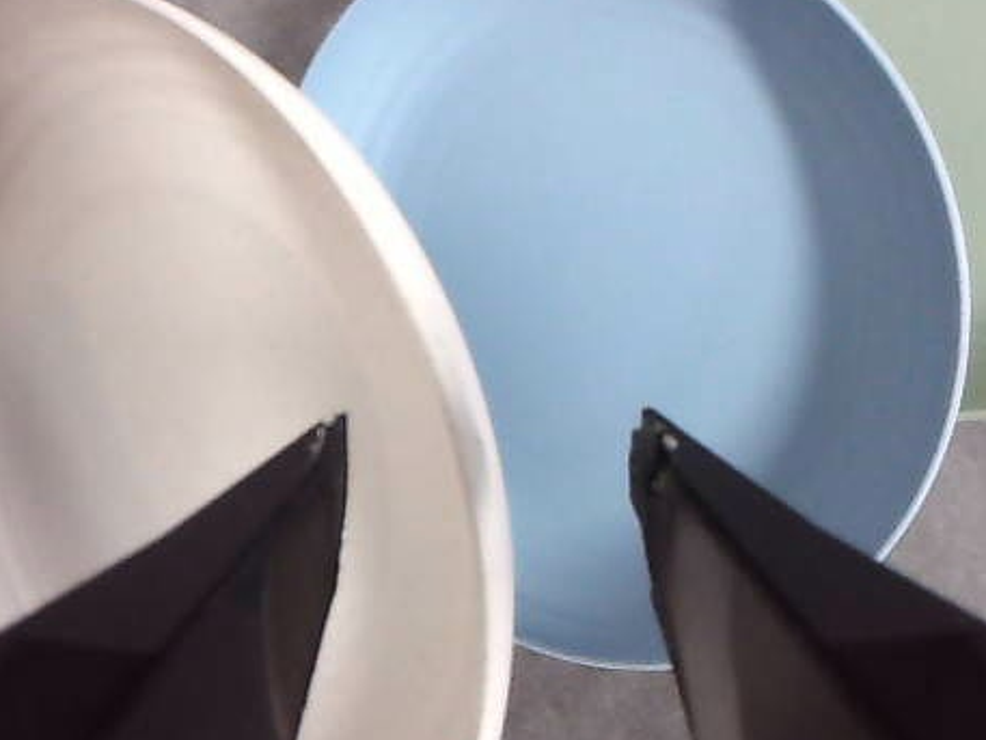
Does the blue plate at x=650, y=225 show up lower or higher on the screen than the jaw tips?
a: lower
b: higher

b: higher

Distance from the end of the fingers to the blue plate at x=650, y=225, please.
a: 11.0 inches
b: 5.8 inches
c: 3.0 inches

b: 5.8 inches

